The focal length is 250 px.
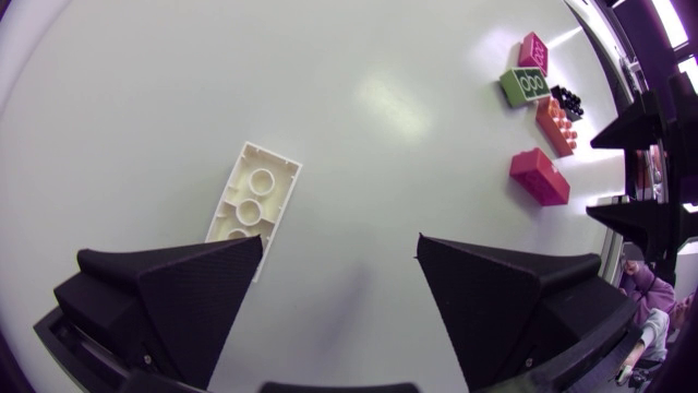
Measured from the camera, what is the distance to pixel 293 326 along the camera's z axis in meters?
0.129

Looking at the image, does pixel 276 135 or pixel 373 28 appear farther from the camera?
pixel 373 28

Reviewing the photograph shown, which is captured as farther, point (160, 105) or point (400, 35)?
point (400, 35)

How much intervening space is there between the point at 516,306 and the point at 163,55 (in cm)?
23.5

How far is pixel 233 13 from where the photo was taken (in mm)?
149

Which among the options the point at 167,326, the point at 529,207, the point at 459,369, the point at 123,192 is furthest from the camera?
the point at 529,207

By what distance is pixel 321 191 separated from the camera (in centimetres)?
14.3

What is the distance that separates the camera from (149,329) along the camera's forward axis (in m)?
0.038

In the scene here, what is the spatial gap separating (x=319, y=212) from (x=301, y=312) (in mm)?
62

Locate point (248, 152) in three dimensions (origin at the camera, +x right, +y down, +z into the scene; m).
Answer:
(-0.052, -0.015, 0.139)

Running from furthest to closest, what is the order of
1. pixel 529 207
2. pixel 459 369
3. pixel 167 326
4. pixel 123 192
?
pixel 529 207 → pixel 459 369 → pixel 123 192 → pixel 167 326

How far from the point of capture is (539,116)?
0.600 ft

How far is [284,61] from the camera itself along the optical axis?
15.0cm

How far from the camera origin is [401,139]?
0.156 m

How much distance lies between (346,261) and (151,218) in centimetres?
12.6

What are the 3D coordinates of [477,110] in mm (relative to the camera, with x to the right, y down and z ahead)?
(112, -54, 172)

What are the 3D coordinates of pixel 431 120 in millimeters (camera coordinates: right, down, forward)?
(66, -40, 162)

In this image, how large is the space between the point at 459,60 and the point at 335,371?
0.257 metres

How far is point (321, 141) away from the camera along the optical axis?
0.482 ft

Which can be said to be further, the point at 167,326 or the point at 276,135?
the point at 276,135

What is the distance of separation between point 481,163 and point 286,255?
15.2 centimetres

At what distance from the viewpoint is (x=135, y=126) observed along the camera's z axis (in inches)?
4.99
